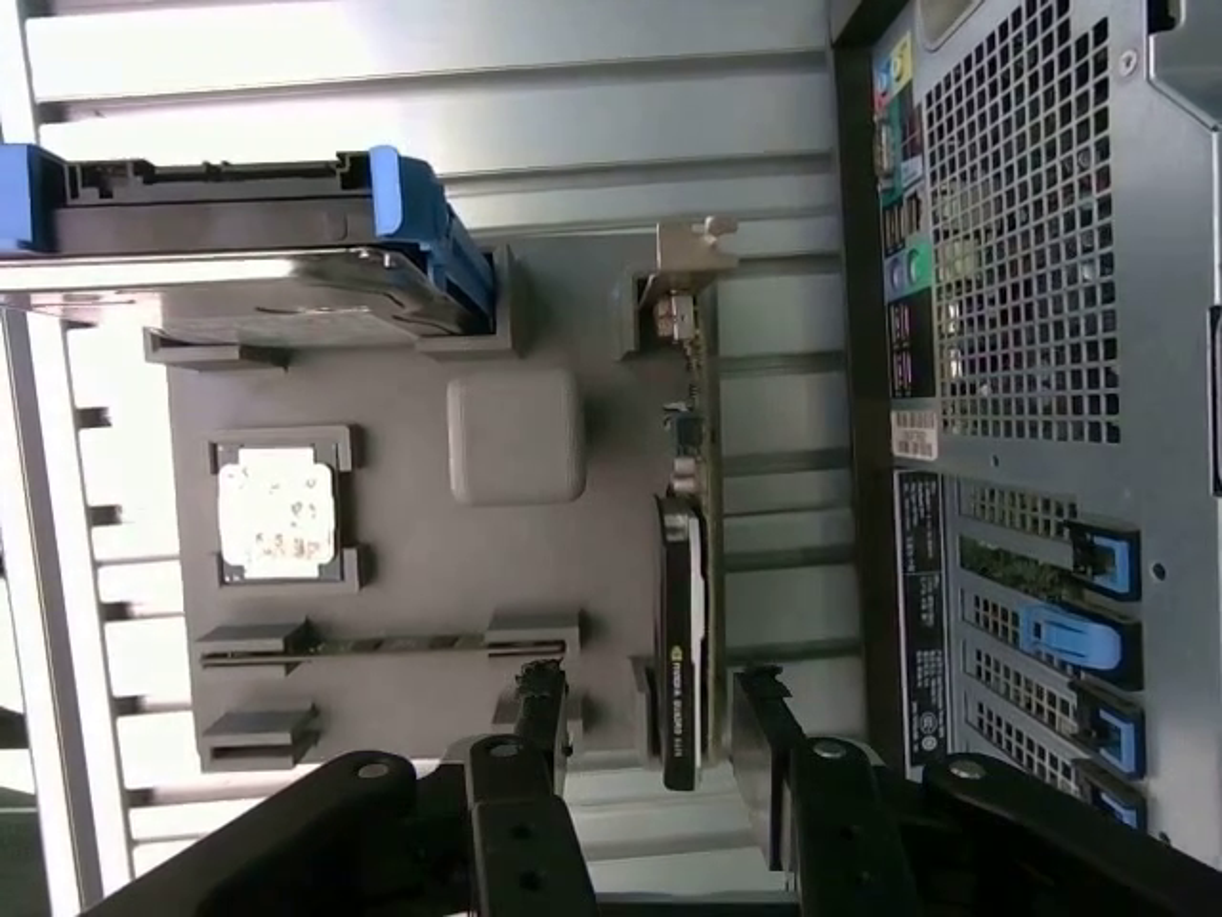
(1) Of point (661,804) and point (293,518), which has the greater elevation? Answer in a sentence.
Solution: Point (293,518) is higher.
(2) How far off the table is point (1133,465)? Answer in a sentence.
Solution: Its height is 14.5 cm.
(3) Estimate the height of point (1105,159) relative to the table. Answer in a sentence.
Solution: Its height is 14.0 cm.
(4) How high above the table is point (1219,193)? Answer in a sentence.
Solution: It's 16.8 cm up.
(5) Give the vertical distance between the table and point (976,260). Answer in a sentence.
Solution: Its height is 8.3 cm.
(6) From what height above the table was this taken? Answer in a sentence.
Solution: The camera is at 30.5 cm.
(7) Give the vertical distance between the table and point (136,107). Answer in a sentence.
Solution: It's 0.0 cm up.
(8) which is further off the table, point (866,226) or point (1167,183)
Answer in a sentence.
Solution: Point (1167,183) is higher.
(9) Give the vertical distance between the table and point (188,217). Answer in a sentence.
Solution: It's 15.5 cm up.
